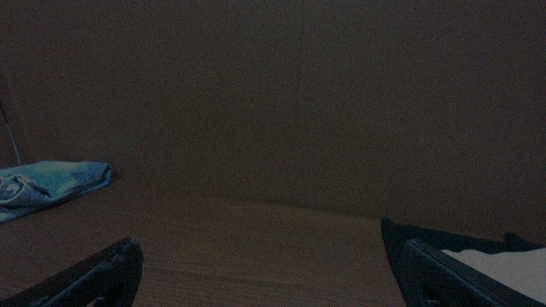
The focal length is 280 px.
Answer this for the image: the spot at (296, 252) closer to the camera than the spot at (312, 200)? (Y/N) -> Y
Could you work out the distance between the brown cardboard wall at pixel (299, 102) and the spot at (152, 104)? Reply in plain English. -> Somewhere around 360mm.
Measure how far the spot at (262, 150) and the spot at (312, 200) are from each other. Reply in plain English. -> 165mm
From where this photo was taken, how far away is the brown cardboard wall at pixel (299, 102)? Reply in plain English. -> 594mm.
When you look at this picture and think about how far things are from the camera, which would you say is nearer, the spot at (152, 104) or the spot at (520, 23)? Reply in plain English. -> The spot at (520, 23), I think.
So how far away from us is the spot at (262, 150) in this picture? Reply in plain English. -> The camera is 646mm from the spot at (262, 150).
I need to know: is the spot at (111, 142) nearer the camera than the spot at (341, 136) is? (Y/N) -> N
